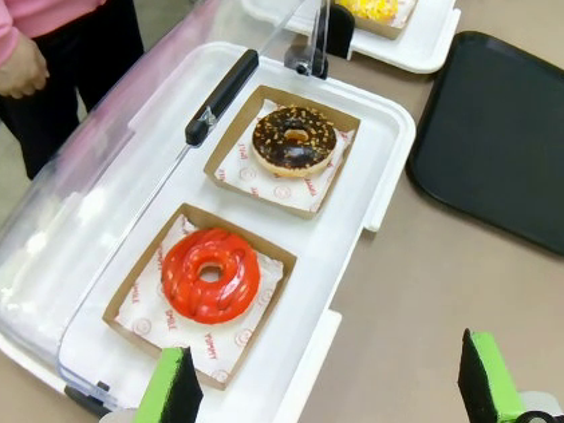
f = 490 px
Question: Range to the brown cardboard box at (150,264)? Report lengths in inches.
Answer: 18.0

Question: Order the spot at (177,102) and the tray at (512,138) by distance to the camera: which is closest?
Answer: spot at (177,102)

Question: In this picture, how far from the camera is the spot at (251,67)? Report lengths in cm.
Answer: 35.0

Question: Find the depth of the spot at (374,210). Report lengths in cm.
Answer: 49.6

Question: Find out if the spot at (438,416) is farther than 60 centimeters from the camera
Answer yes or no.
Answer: No

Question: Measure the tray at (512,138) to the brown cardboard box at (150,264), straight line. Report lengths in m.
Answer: 0.479

